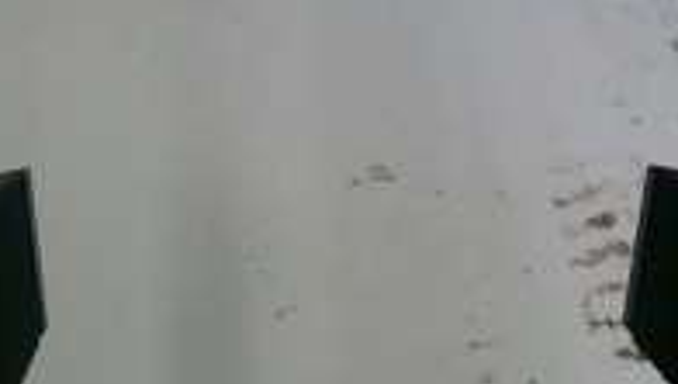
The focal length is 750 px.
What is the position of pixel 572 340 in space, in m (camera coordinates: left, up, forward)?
(-0.077, -0.050, 0.264)

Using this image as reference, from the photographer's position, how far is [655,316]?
0.10m

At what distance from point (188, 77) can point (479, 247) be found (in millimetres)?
119

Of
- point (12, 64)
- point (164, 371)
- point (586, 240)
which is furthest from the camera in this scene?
point (586, 240)

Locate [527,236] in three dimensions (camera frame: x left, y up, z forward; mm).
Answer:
(-65, -15, 273)

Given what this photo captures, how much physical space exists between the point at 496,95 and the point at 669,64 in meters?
0.08

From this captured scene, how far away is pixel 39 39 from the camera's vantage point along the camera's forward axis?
259 mm

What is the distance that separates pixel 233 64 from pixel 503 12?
11.0 centimetres

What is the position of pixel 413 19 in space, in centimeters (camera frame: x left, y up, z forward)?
(-2.8, 6.7, 29.4)

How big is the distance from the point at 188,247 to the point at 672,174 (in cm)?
17.5

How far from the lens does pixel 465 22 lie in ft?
0.98

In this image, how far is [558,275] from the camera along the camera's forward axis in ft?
0.89

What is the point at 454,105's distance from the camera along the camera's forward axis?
11.22 inches

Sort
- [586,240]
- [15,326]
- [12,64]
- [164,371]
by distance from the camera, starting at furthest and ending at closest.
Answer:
[586,240], [12,64], [164,371], [15,326]

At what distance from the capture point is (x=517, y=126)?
287 mm

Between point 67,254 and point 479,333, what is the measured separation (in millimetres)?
138

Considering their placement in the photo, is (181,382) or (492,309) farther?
(492,309)

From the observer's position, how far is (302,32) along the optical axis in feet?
0.93

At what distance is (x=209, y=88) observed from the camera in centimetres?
26.7

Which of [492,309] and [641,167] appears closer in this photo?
[492,309]

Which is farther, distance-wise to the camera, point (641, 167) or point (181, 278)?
point (641, 167)

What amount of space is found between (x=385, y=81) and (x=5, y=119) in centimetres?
13.7

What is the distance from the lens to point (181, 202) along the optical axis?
0.824 feet
